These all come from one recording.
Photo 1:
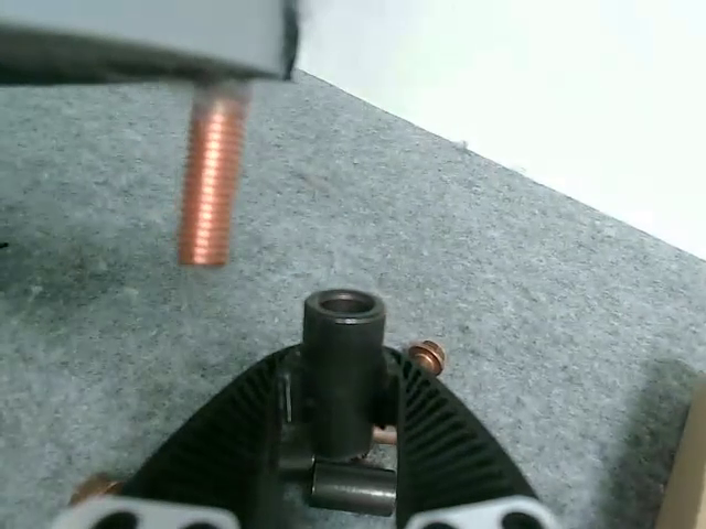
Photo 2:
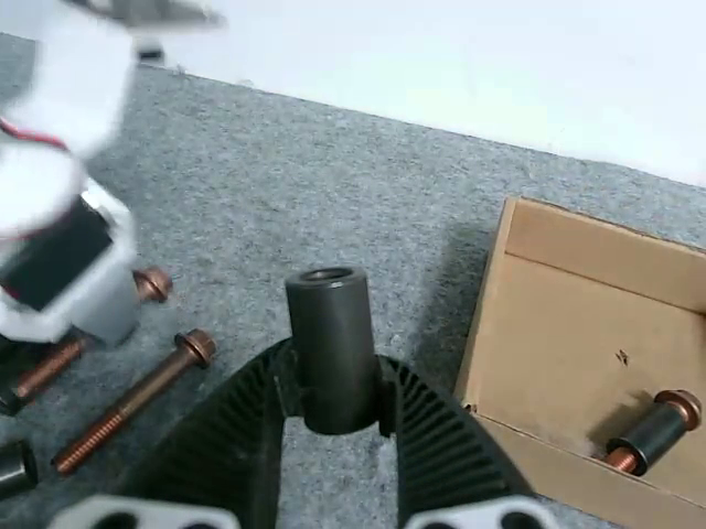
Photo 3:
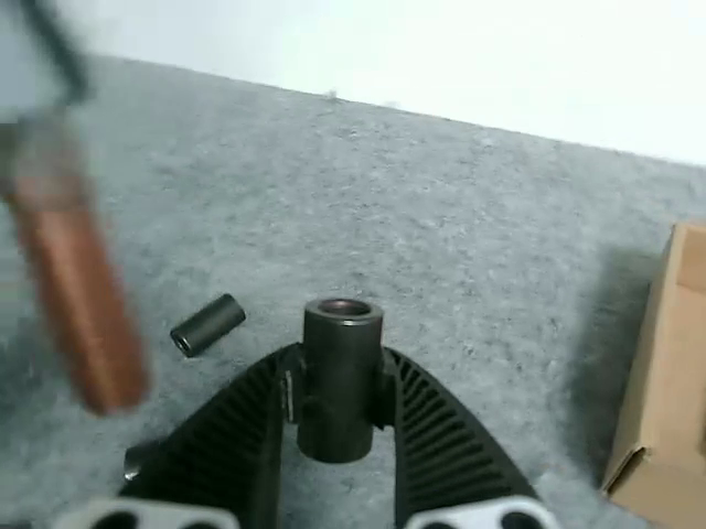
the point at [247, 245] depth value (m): 0.31
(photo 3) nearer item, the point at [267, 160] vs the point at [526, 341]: point at [526, 341]
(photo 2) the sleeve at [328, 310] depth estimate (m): 0.10
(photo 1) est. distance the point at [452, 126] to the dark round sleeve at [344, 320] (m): 0.43
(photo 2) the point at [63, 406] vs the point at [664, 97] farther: point at [664, 97]
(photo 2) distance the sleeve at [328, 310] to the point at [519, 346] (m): 0.19
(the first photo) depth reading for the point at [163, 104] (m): 0.46
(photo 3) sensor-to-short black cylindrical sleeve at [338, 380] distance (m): 0.11
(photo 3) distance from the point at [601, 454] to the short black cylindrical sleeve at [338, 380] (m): 0.16
